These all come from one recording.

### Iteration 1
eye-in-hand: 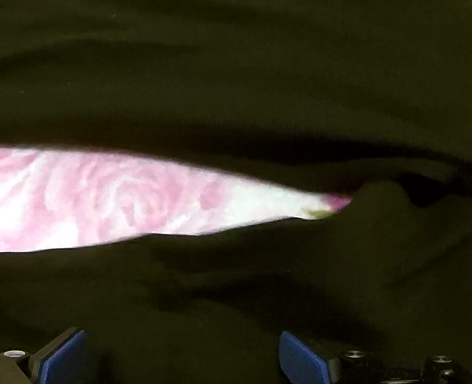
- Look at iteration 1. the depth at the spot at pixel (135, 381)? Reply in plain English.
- It's roughly 137 millimetres from the lens.
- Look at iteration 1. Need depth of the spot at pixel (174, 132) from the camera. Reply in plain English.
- Roughly 215 millimetres.

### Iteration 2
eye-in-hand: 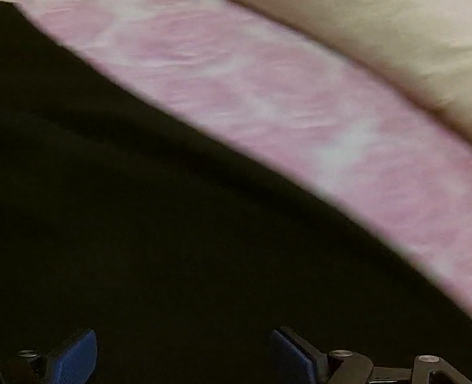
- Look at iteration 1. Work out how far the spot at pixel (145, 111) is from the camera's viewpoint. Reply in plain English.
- Approximately 217 millimetres.
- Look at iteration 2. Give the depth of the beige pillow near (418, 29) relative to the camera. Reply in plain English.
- About 419 millimetres from the camera.
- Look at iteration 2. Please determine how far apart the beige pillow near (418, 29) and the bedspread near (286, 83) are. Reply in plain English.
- 189 millimetres or so.
